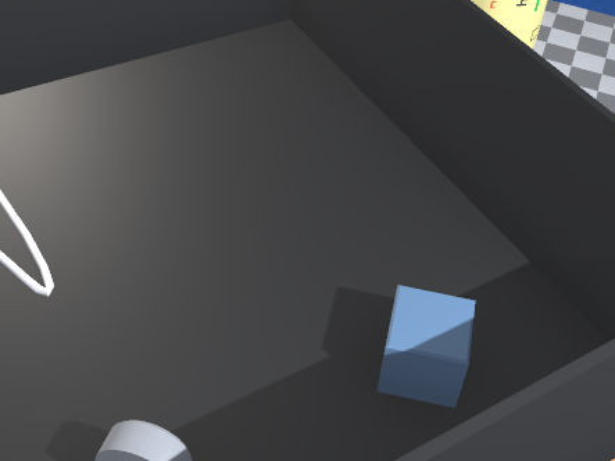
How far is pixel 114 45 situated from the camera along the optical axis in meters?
0.584

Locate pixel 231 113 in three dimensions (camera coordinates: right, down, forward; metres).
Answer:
(-0.051, -0.078, 0.566)

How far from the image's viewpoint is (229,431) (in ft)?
1.325

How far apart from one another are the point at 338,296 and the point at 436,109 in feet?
0.454

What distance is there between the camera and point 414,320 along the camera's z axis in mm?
405

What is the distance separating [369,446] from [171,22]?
337 millimetres

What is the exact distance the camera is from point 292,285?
1.531ft

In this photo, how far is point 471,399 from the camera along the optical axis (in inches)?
16.62

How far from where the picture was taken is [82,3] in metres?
0.550

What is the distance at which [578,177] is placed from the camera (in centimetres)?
42.7

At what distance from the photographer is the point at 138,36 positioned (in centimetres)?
58.9

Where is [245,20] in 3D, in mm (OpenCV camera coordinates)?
(-46, -156, 627)

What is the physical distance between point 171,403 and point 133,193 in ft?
0.482
